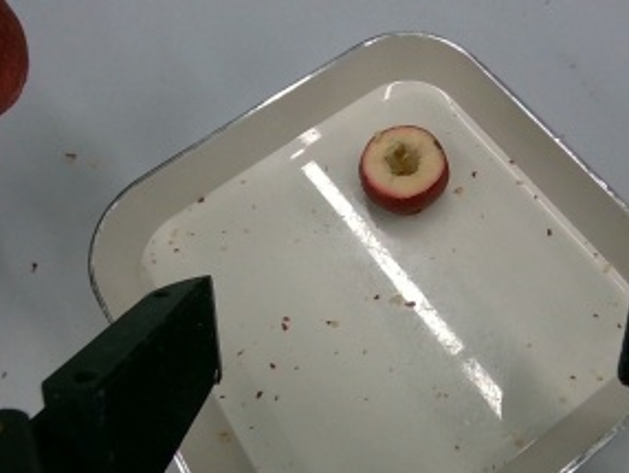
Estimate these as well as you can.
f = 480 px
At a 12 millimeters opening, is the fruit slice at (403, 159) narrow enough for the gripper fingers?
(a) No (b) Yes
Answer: a
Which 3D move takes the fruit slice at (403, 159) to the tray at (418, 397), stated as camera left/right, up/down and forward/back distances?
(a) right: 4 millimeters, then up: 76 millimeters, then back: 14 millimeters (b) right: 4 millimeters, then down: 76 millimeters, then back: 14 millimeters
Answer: b
